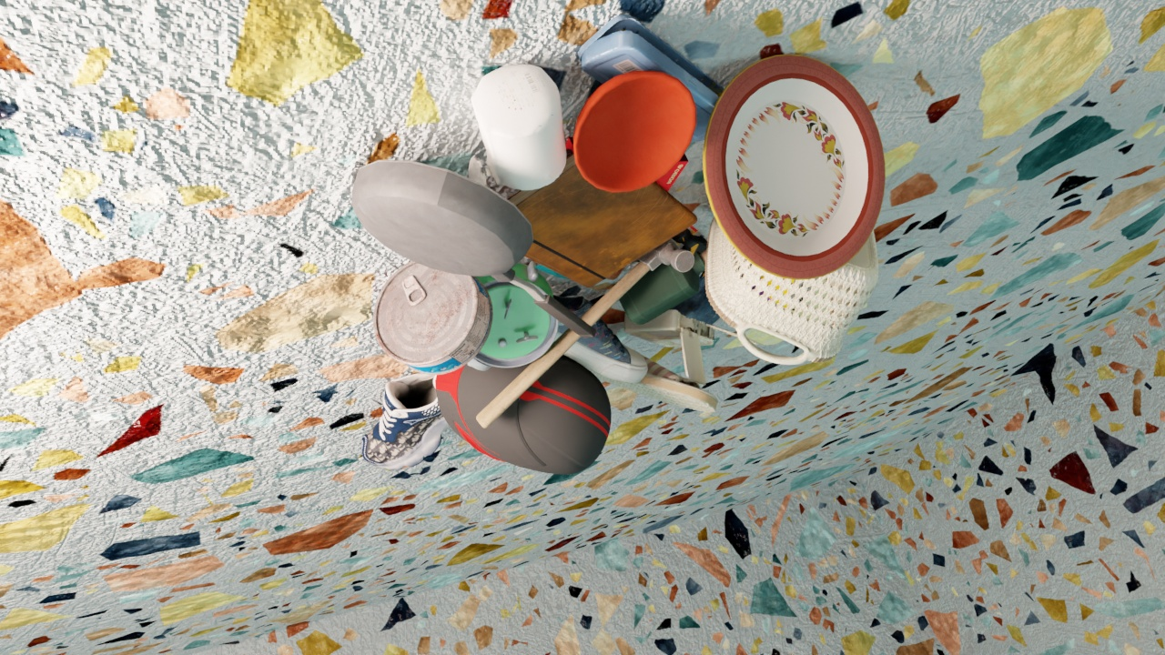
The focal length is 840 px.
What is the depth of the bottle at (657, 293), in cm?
109.4
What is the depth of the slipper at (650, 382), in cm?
128.9
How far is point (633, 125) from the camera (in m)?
0.752
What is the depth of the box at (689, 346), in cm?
128.1
